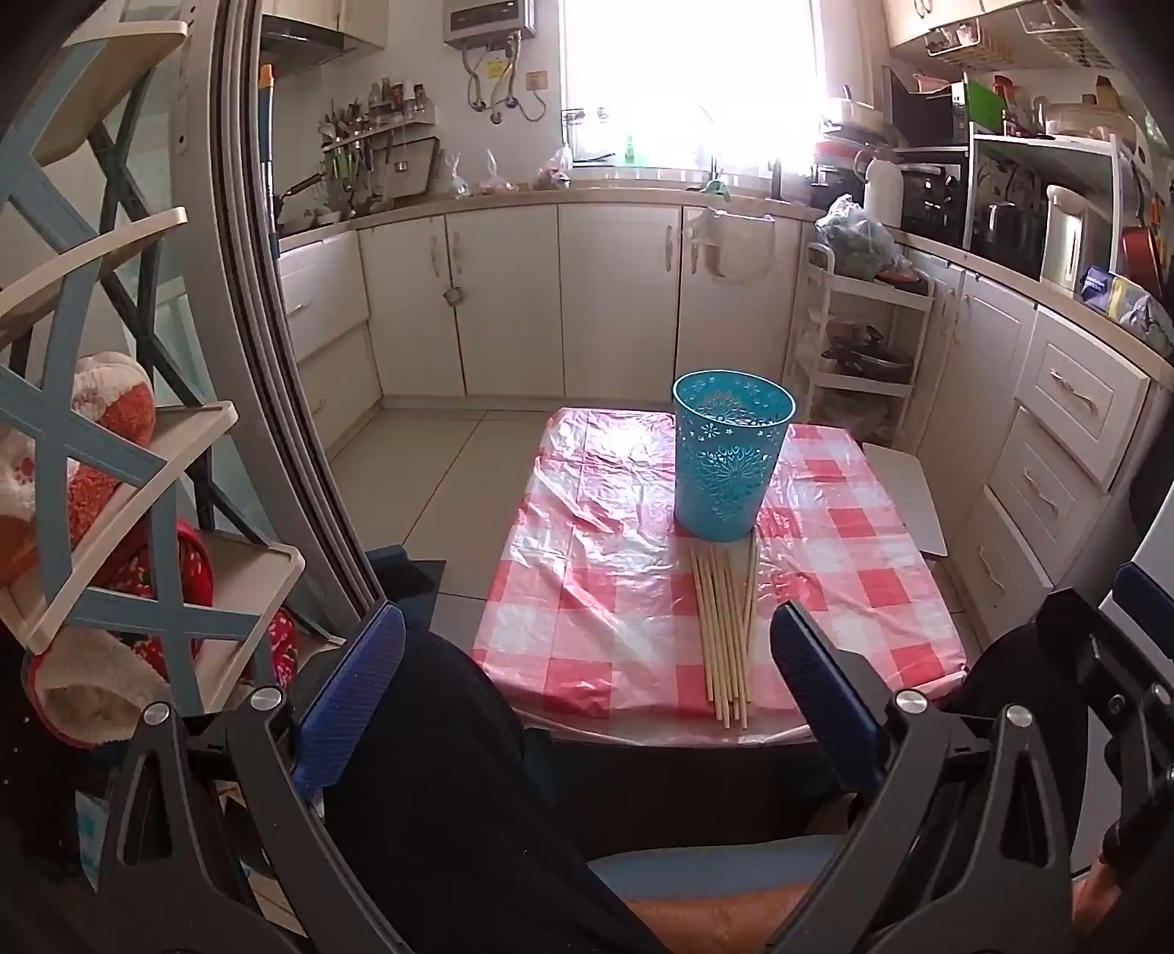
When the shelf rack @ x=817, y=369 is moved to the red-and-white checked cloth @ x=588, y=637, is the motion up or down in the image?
down
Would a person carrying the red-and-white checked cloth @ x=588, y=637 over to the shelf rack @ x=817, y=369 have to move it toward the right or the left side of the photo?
right
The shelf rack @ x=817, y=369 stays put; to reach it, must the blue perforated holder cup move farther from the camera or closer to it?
farther
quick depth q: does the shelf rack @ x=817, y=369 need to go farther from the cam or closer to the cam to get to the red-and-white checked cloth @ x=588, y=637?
closer
